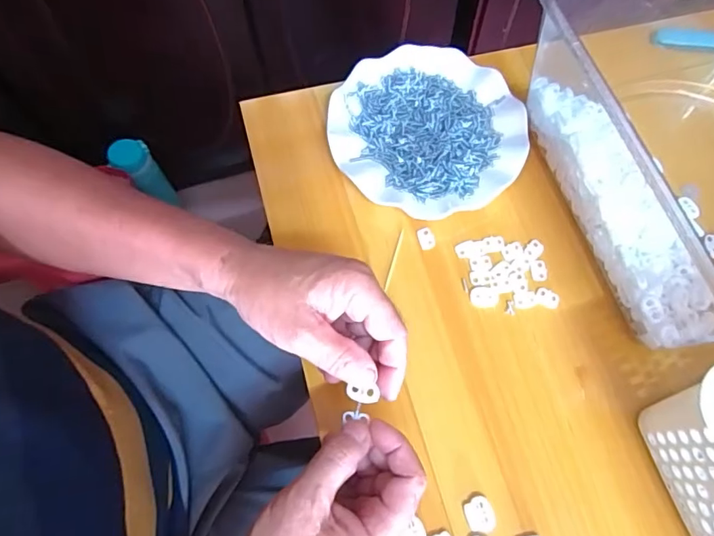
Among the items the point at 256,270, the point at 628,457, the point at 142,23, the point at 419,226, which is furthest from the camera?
the point at 142,23

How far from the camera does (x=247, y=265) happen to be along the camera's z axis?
1.025ft

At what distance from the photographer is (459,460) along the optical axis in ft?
1.21

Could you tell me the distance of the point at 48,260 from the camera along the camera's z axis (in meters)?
0.37

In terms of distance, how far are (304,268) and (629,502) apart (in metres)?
0.29

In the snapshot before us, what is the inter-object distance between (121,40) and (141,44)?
2.3 cm

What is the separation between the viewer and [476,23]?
2.581 ft

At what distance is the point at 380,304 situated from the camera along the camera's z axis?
1.013 ft

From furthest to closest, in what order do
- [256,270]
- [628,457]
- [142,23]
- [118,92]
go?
[118,92]
[142,23]
[628,457]
[256,270]

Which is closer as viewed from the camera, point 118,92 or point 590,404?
point 590,404

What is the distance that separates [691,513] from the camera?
1.052ft

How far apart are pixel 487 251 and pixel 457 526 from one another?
22.0 centimetres

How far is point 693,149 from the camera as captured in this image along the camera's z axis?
1.556 feet

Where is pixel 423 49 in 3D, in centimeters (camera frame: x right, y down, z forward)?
(6.8, -22.0, 49.2)

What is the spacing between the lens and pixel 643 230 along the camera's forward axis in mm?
409

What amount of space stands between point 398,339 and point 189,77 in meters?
0.56

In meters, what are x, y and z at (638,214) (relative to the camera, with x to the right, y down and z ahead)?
(0.245, -0.047, 0.412)

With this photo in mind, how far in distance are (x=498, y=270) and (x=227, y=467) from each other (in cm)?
29.2

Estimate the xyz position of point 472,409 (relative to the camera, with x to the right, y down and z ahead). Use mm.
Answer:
(92, 112, 383)

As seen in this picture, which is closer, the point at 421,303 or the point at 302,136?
the point at 421,303

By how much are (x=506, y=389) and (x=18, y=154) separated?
389 mm

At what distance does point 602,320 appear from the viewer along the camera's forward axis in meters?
0.41

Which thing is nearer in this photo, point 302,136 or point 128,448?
point 128,448
